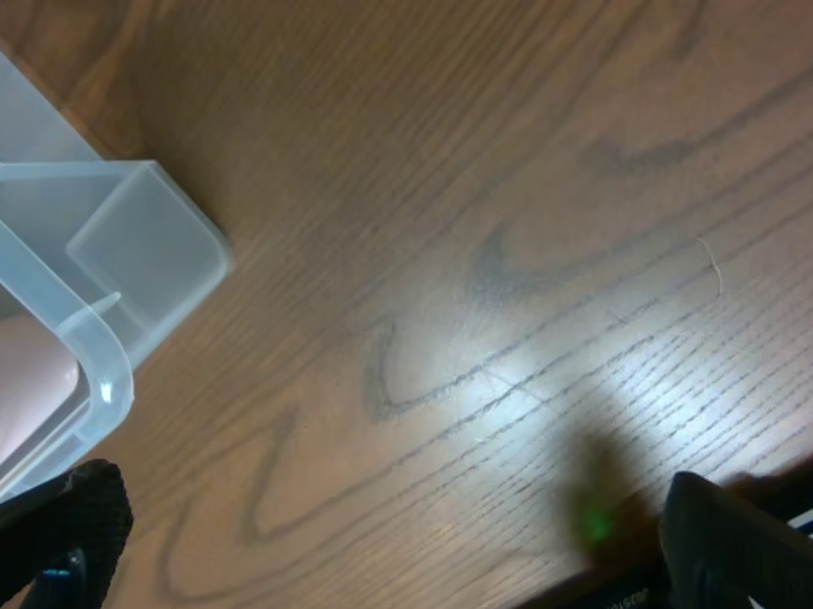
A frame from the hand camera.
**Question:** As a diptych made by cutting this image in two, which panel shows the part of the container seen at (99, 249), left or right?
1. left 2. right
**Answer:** 1. left

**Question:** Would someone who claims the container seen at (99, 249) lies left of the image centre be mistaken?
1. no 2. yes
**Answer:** 1. no

